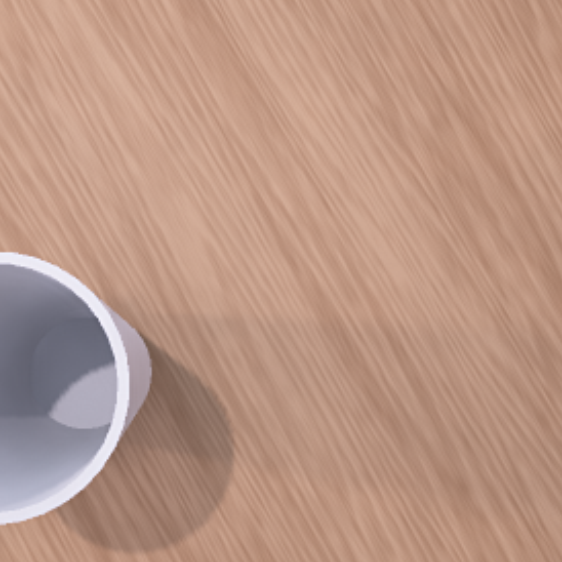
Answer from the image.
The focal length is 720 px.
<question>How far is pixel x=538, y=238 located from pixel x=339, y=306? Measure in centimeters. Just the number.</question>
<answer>9</answer>
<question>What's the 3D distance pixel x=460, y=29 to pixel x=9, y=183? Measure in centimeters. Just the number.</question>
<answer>19</answer>
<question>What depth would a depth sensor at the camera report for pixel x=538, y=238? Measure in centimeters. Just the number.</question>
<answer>29</answer>
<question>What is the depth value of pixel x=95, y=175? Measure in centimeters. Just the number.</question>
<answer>29</answer>
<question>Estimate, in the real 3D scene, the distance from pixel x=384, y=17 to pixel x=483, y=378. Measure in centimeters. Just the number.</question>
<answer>15</answer>
